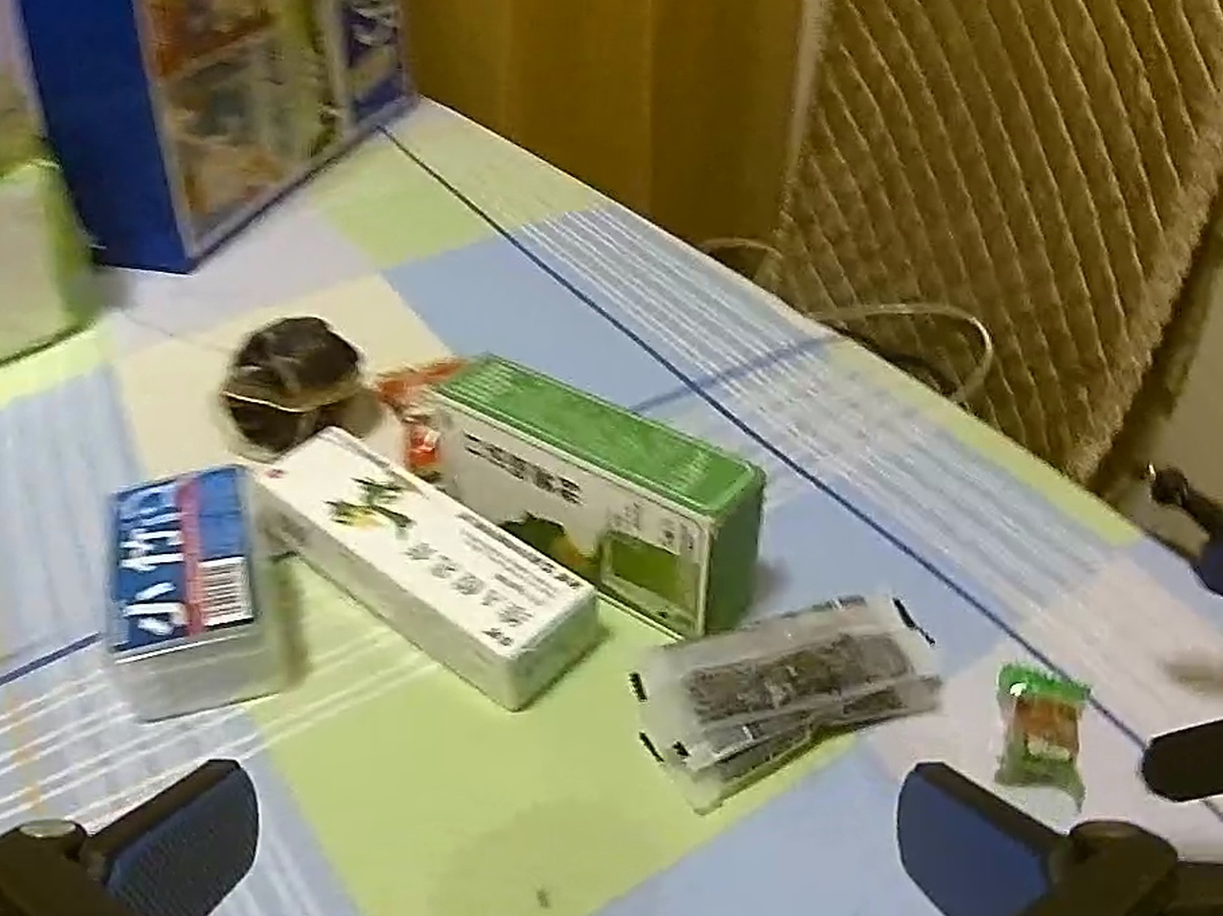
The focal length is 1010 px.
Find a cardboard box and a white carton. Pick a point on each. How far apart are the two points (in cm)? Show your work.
Cardboard box: pixel (633, 502), depth ~ 30.5 cm
White carton: pixel (506, 616), depth ~ 30.2 cm
Difference in the image plane ~ 5.1 cm
Depth difference = 30.5 - 30.2 = 0.3 cm
Distance = sqrt(difference in the image plane**2 + depth difference**2) = sqrt(5.1**2 + 0.3**2) = 5.1 cm
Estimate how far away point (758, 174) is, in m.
1.07
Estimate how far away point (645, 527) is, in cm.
30.8
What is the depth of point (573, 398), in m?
0.34
